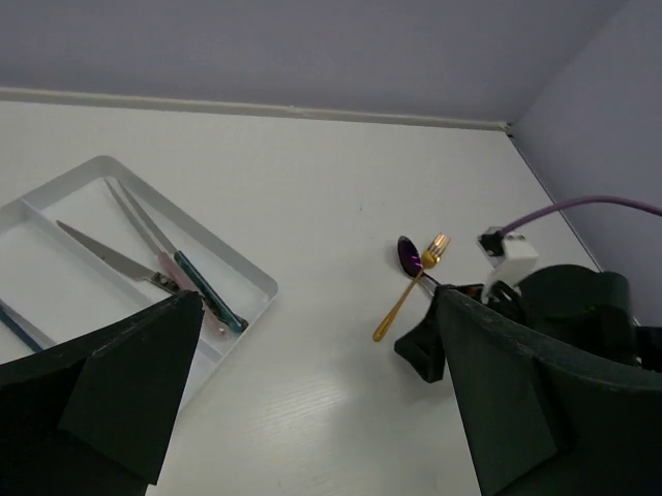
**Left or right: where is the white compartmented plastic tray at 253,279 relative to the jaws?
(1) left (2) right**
(1) left

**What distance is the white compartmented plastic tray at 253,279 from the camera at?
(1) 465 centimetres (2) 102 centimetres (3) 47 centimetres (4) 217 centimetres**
(3) 47 centimetres

